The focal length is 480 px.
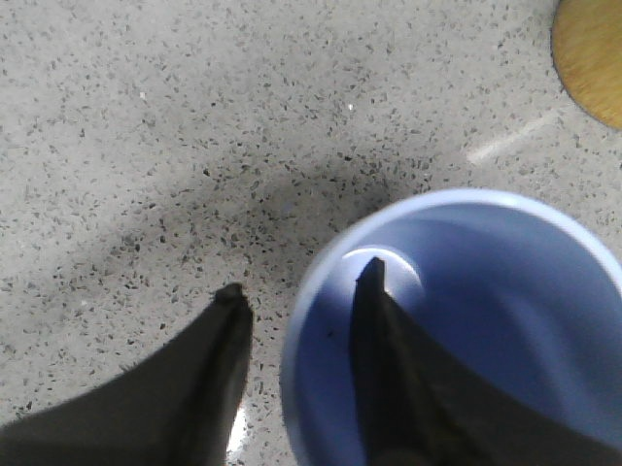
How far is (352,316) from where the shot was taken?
0.133 metres

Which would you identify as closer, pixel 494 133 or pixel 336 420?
pixel 336 420

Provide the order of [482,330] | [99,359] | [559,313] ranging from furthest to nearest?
[99,359]
[482,330]
[559,313]

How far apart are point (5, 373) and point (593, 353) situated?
0.207m

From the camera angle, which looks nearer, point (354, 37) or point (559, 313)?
point (559, 313)

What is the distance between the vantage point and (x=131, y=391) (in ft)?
0.236

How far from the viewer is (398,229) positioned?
168mm

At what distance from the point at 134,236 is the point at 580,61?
203mm

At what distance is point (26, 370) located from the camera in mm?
193

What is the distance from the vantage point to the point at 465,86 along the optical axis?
0.215 metres

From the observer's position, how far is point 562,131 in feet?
0.709

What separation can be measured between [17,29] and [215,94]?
3.48 inches

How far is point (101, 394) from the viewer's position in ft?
0.233

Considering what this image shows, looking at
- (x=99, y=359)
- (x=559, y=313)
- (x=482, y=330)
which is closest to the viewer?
(x=559, y=313)

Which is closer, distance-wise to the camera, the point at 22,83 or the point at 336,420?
the point at 336,420

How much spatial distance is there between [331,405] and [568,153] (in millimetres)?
159

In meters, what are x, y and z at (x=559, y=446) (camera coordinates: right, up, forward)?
(0.033, -0.031, 0.063)

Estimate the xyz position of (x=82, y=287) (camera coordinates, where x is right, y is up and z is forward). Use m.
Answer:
(-0.095, -0.031, 0.198)

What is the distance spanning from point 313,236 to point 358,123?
5.4 centimetres

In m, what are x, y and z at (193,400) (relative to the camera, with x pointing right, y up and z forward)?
(-0.018, -0.028, 0.071)

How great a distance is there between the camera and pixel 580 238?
0.103 meters

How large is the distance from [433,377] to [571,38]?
0.186m

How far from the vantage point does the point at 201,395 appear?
0.075 meters
